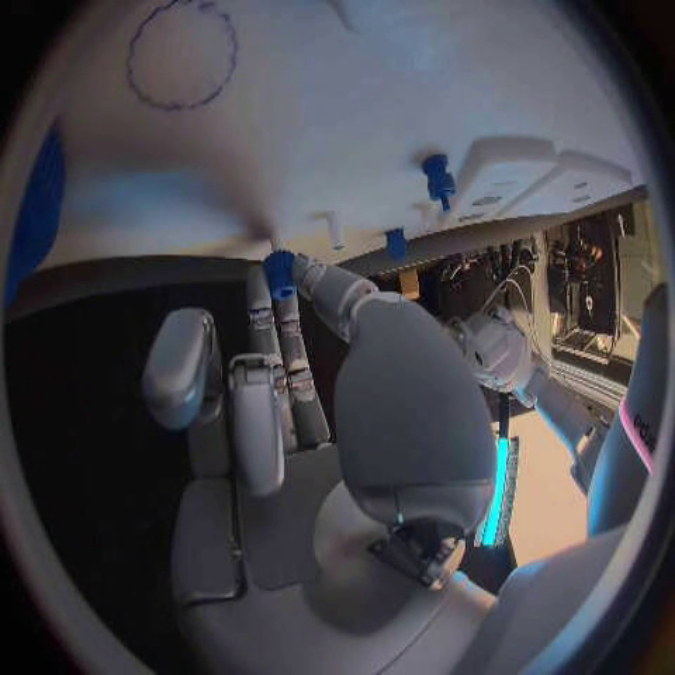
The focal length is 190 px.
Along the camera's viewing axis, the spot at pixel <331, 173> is 7 cm out.
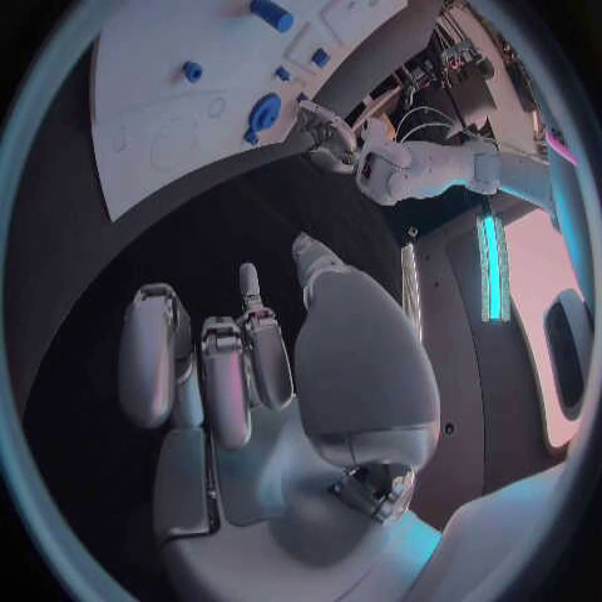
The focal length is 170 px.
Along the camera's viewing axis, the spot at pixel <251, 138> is 23 cm out.
